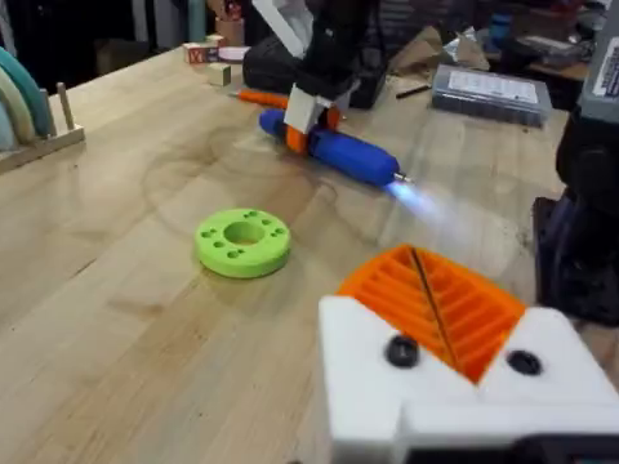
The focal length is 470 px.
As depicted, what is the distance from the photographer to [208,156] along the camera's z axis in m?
0.598

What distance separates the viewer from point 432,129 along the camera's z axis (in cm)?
74.8

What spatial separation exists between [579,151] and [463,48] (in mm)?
867

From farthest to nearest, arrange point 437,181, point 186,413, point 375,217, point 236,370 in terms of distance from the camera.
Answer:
point 437,181, point 375,217, point 236,370, point 186,413

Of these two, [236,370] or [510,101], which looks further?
[510,101]

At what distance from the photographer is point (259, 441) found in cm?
29.5

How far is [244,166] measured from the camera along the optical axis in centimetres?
58.8

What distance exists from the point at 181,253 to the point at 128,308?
7.9cm

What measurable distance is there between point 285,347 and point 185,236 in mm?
167

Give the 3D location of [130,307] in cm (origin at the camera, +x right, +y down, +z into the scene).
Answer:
(-14.4, 6.1, 37.6)

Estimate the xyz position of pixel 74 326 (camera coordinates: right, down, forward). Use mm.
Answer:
(-180, 72, 354)

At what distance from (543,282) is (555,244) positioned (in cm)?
5.0

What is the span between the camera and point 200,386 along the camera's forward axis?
32.3cm

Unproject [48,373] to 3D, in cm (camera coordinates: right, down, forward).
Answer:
(-18.0, 9.7, 31.9)

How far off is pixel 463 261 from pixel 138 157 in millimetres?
401

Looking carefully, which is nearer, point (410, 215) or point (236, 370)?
point (236, 370)

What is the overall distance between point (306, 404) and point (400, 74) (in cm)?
86.0

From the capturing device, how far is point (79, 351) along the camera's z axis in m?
0.336

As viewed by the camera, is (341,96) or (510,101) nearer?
(341,96)

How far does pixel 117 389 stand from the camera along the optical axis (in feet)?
1.029

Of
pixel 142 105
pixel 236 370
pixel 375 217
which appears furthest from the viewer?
pixel 142 105

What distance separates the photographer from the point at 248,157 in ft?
1.998

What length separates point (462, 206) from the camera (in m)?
0.560
